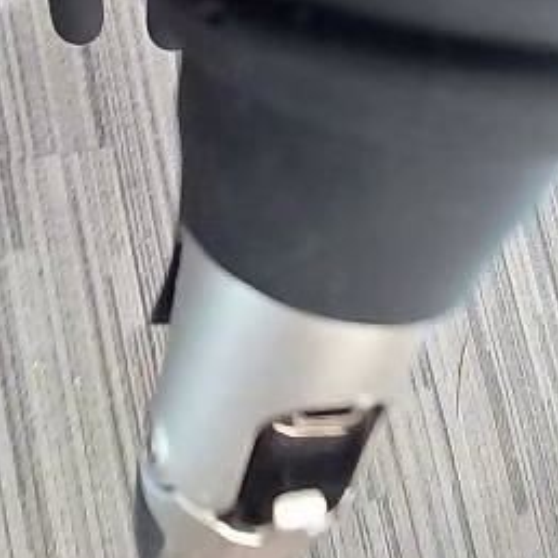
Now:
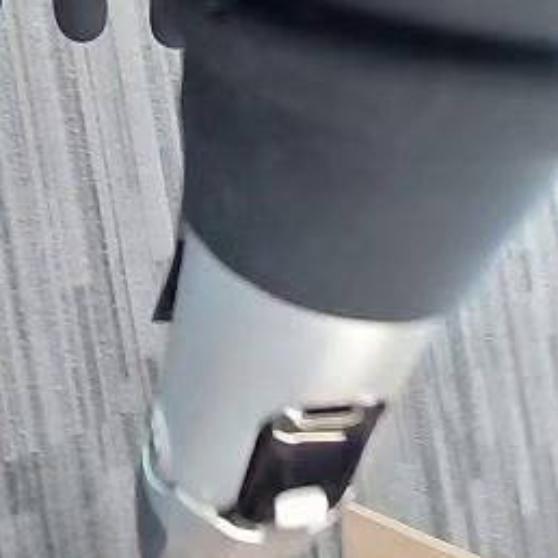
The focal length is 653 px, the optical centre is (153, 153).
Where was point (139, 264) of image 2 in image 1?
hidden
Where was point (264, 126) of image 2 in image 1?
on the gripper
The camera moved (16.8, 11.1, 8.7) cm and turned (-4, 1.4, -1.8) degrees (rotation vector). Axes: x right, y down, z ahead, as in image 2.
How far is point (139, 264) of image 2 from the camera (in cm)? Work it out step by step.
In image 1: hidden, so can't triangulate
Estimated depth ≈ 71.9 cm
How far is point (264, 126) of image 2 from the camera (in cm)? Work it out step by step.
In image 1: it moves with the camera, so can't triangulate
Estimated depth ≈ 6.3 cm
